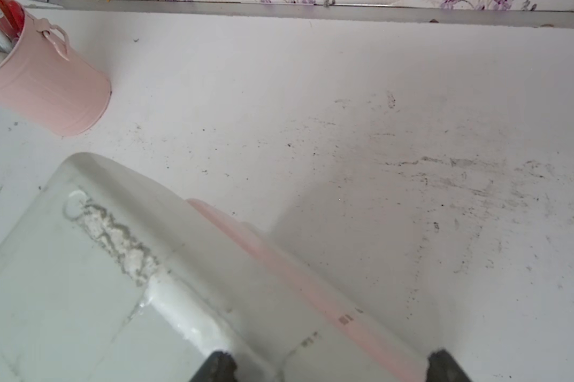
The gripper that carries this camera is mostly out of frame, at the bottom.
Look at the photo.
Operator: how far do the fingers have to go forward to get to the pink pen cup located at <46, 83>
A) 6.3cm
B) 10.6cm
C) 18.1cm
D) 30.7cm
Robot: D)
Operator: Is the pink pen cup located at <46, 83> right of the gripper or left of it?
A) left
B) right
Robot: A)
